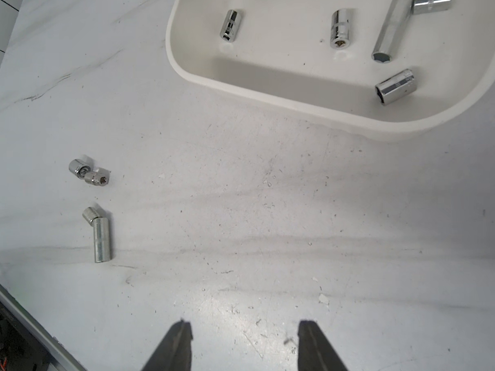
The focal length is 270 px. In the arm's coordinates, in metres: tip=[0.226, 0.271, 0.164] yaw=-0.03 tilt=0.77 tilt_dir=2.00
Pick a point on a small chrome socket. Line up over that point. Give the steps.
Small chrome socket: at (340, 19)
Spot straight below the gripper: (317, 282)
Offset right in the image ~ 0.034 m
Offset up in the image ~ 0.211 m
Image right, in the arm's axes = (cos(yaw), sin(yaw)) = (cos(-0.03), sin(-0.03)) = (1.000, -0.030)
Image up, in the arm's axes = (-sin(yaw), cos(yaw)) = (0.030, 1.000)
Move = offset right * image right + offset up * image up = 0.034 * (1.000, -0.030) + 0.211 * (0.030, 1.000) = (0.040, 0.210) m
New position = tip + move = (0.226, 0.271) + (0.040, 0.210) = (0.266, 0.481) m
Distance to move = sqrt(0.040**2 + 0.210**2) = 0.214 m
Lined up before the move (within 0.02 m)? 0.214 >= 0.02, so no
